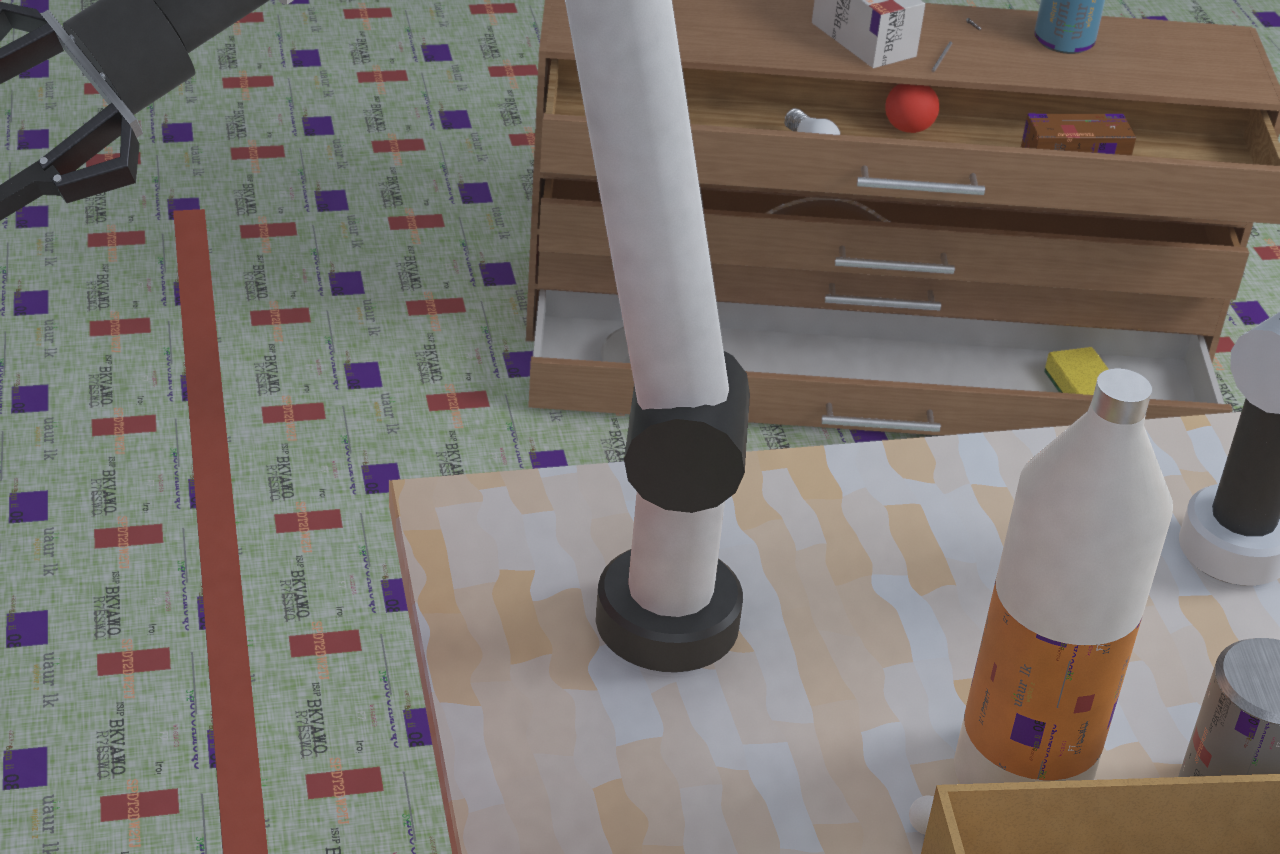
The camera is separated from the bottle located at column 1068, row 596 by 1.23m.
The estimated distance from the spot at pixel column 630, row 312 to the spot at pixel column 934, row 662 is 0.35m.
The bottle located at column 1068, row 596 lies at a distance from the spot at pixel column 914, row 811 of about 0.18m.
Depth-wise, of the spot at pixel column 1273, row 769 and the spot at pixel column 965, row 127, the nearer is the spot at pixel column 1273, row 769.
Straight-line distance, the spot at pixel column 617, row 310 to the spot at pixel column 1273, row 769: 1.66m.
